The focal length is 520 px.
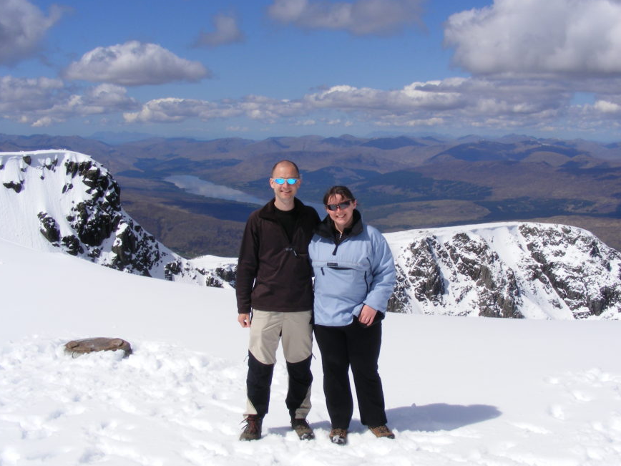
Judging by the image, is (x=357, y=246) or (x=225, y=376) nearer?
(x=357, y=246)

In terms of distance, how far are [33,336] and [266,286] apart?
21.4ft

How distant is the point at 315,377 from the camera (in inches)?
378

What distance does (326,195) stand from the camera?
656 centimetres

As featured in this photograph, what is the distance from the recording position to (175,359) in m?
9.73

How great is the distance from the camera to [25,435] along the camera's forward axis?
648cm

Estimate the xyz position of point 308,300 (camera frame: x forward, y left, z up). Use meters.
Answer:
(6.73, 0.02, -0.86)

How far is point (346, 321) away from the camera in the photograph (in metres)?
6.53

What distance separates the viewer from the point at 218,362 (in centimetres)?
985

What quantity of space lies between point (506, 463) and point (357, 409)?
2491 mm

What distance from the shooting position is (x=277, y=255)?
6605 millimetres

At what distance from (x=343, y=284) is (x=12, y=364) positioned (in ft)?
20.2

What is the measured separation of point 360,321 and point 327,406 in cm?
150

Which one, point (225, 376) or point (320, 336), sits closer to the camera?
point (320, 336)

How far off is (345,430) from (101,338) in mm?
5553

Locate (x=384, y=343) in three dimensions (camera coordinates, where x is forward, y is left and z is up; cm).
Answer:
(1239, -176, -261)

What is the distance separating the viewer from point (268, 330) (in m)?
6.78

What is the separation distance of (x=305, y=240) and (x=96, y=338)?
5.64 meters

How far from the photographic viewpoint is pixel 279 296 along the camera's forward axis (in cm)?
665

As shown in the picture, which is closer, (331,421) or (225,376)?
(331,421)

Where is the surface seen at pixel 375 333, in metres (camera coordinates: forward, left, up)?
(6.77, -0.84, -1.30)
